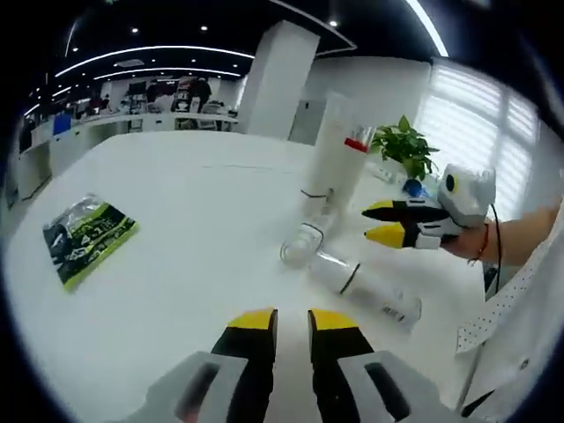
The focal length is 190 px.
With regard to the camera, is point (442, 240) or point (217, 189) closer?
point (442, 240)

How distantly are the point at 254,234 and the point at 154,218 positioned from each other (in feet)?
0.398

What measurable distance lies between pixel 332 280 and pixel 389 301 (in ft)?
0.188

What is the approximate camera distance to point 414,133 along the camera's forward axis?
2.408ft

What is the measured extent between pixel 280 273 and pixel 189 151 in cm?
43.5

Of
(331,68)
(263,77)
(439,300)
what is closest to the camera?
(439,300)

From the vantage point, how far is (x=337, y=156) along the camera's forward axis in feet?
0.831

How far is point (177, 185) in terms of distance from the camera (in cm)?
25.1

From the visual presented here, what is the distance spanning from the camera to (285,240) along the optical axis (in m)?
0.213

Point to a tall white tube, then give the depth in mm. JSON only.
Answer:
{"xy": [329, 146], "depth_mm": 236}

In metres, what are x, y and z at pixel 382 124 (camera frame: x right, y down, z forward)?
(1.226, -1.313, 2.025)

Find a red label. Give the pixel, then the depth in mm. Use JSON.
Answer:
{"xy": [356, 144], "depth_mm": 248}

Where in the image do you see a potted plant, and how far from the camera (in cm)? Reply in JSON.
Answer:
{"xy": [405, 150], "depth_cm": 73.8}

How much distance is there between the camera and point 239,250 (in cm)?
17.6

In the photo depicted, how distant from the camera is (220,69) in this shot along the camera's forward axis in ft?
11.719

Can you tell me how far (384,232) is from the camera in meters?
0.198

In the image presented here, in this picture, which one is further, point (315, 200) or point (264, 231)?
point (315, 200)

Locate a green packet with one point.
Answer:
(88,238)

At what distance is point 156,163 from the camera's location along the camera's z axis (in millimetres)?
303

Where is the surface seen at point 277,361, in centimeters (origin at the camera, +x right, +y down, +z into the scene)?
(-0.9, 8.9, 9.6)

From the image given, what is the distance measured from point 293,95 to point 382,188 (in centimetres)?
242.3

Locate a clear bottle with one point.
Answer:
(367, 282)
